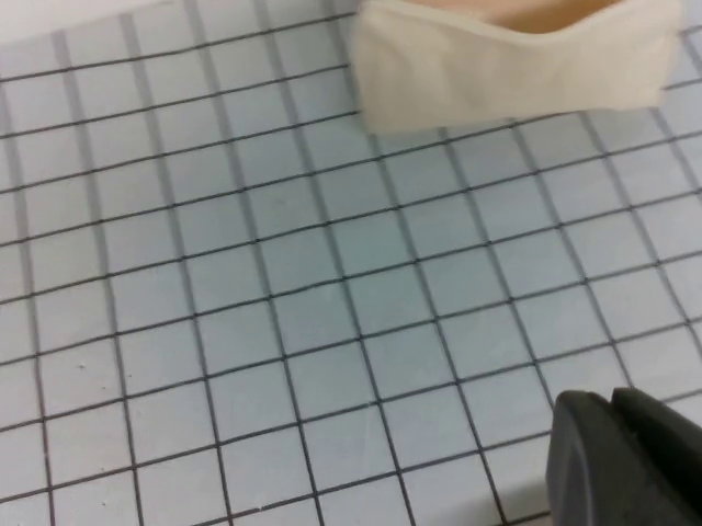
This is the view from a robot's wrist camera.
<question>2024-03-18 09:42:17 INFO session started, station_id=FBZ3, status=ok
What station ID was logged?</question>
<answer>FBZ3</answer>
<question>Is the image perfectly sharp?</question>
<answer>No, it's somewhat blurry</answer>
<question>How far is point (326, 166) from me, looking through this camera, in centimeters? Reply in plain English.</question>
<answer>Roughly 46.9 cm from the viewpoint.</answer>
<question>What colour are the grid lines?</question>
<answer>Black or dark grey</answer>
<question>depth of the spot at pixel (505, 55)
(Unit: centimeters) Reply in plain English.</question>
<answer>Maybe 38.9 cm.</answer>
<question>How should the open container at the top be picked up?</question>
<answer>Gently, by gripping its rim</answer>
